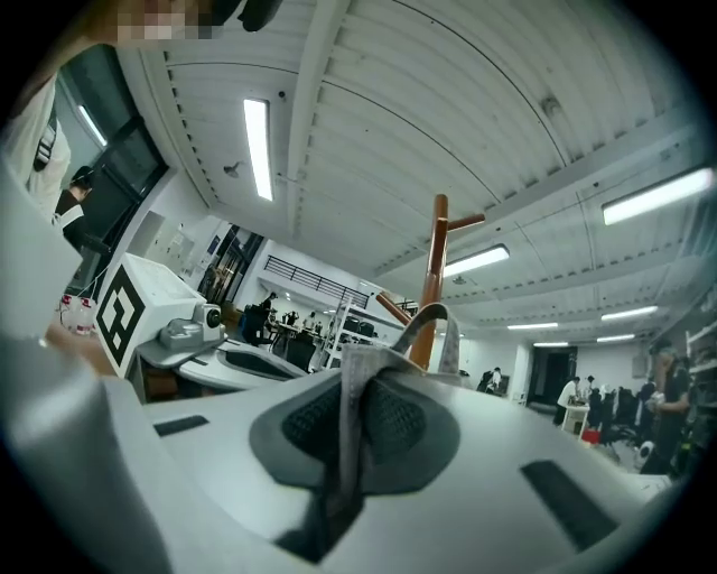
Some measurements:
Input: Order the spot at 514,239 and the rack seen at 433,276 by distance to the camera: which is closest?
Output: rack seen at 433,276
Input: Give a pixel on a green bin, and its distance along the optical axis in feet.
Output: Not in view
